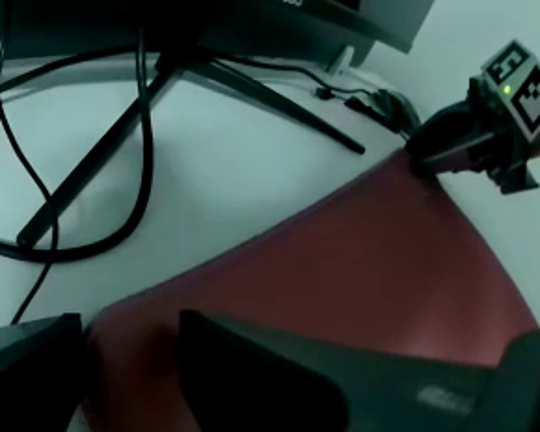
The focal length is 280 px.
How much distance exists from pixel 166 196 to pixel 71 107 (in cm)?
10.2

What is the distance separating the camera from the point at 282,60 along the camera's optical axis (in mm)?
408

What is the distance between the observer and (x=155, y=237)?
5.42 inches

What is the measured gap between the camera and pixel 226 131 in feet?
0.75

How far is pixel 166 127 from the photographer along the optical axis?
194 millimetres

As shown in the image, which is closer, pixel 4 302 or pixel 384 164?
pixel 4 302

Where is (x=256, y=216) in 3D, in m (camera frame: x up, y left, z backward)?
(-0.001, 0.009, -0.187)

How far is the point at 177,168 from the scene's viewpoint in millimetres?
175

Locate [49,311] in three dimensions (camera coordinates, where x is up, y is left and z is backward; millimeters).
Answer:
(-44, 84, -88)

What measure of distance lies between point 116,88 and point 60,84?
0.155 ft

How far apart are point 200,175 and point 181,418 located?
13.7 cm

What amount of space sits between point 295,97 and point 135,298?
0.32 metres

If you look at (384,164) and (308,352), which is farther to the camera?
(384,164)

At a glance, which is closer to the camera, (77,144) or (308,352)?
(308,352)

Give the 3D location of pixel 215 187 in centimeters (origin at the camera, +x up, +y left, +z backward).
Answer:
(1.9, 3.5, -18.3)

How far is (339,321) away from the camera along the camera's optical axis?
0.558 ft

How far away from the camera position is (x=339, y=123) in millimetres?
366

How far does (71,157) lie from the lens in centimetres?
13.3

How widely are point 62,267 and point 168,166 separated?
0.10m

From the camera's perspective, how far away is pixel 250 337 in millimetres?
79

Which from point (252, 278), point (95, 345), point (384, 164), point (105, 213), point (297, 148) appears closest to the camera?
point (95, 345)

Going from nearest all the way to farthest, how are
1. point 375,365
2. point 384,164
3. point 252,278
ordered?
point 375,365, point 252,278, point 384,164

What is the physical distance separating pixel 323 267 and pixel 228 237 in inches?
2.39
